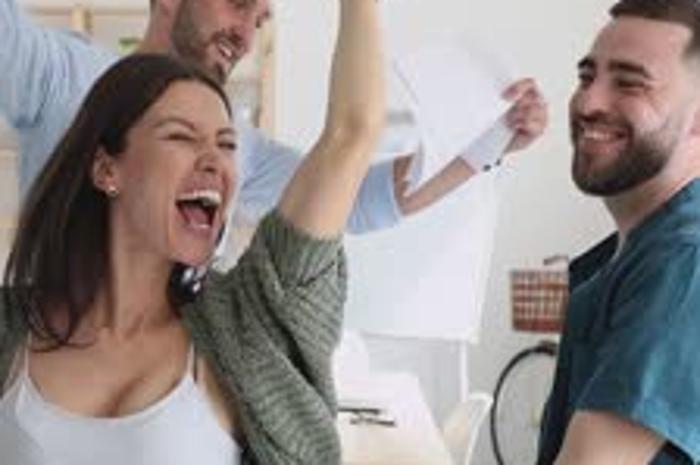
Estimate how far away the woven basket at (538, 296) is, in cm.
632.8
